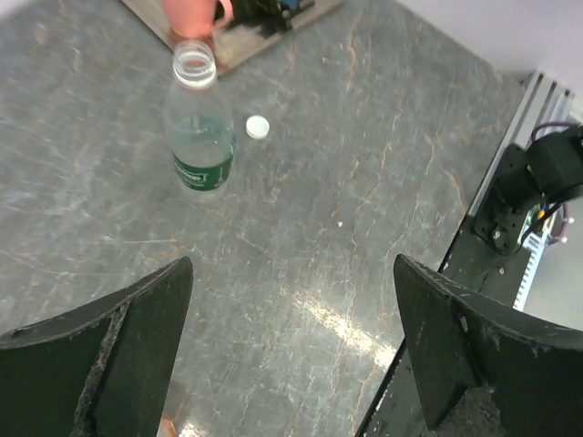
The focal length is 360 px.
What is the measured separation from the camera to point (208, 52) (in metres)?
0.276

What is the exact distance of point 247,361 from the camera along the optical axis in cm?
40.9

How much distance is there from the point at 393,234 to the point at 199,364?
0.303 metres

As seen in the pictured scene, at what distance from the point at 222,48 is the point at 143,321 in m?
0.541

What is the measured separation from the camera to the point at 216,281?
43.3cm

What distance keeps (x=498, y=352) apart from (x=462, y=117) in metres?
0.620

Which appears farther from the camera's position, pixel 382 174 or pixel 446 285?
pixel 382 174

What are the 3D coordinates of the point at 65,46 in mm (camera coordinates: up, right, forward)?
(245, -328, 500)

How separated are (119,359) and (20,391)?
0.032 metres

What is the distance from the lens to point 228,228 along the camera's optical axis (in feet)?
1.503

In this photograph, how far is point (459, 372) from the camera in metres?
0.094

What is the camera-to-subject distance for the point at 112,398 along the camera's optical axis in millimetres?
89

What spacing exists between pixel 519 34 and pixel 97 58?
0.722 m

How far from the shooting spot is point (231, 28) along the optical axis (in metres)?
0.571

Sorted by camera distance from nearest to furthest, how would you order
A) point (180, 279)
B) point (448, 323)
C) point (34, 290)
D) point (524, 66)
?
point (448, 323) → point (180, 279) → point (34, 290) → point (524, 66)

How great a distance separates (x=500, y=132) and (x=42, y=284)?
713mm

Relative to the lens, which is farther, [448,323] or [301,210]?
[301,210]

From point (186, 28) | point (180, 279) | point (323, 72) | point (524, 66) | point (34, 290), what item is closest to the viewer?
point (180, 279)

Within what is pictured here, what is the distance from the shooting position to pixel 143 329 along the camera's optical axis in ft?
0.349

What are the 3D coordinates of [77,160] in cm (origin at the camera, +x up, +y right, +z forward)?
(7.5, -27.7, 44.8)

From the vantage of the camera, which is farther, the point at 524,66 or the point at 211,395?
the point at 524,66

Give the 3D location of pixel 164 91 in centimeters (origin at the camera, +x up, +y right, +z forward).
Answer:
(18.4, -18.9, 50.7)

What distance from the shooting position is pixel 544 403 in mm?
64
